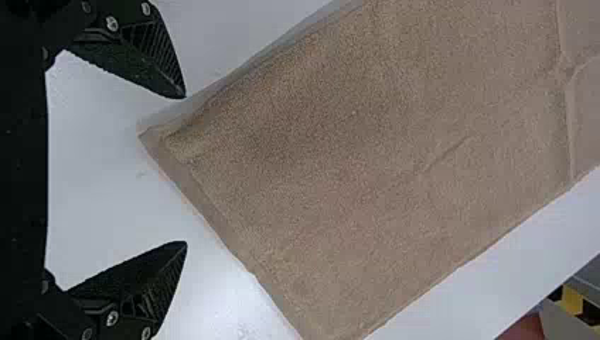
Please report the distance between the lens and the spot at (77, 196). 22.0 cm.
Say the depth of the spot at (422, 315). 39.2 cm.
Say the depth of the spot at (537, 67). 32.1 cm.
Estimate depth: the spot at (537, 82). 32.8 cm.
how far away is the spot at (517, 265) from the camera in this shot 42.5 cm.
